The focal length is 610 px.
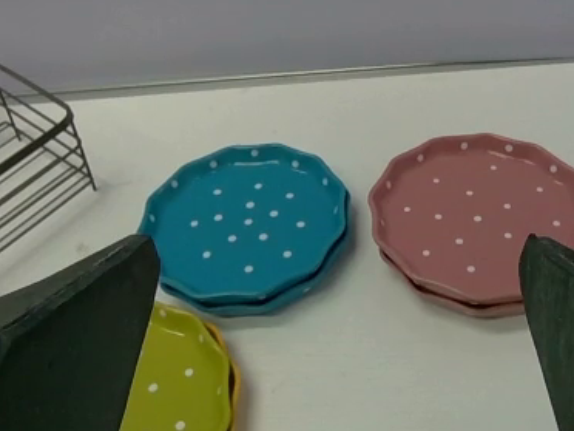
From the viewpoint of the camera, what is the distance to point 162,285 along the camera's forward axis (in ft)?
1.800

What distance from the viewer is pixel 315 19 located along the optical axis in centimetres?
72.7

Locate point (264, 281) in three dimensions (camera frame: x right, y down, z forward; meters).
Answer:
(-0.018, 0.056, 0.530)

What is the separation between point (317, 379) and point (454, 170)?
0.232 metres

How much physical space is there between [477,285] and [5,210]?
518 mm

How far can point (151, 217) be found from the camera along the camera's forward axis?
1.939 ft

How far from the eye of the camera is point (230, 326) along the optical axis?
1.767 feet

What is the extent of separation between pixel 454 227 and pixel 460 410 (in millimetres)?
153

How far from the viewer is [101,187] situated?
699 millimetres

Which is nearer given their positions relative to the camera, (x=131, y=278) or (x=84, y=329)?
(x=84, y=329)

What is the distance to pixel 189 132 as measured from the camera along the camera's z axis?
73.4cm

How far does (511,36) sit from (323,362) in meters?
0.457

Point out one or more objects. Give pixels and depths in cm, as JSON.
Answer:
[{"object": "pink plates", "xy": [486, 206], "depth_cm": 53.3}, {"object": "teal plates", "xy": [247, 220], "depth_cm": 58.4}]

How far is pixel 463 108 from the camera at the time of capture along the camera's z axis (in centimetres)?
65.7

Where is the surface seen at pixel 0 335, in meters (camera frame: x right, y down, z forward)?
(-0.040, 0.017, 0.089)

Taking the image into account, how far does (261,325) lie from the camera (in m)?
0.533

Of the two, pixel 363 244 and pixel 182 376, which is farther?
pixel 363 244

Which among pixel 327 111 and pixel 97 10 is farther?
pixel 97 10
